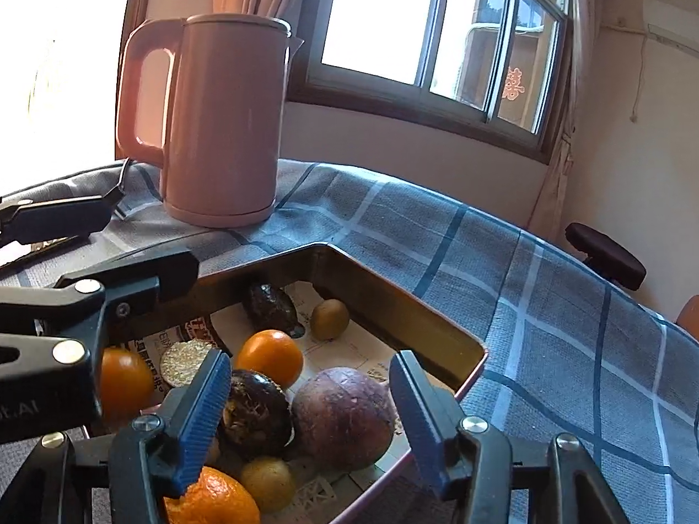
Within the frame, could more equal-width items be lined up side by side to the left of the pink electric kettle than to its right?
no

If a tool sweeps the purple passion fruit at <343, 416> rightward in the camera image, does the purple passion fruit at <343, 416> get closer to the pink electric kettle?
no

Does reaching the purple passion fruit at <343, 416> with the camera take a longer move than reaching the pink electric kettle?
no

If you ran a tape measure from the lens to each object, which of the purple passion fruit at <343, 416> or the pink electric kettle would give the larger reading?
the pink electric kettle

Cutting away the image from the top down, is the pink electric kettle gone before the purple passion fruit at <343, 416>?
yes

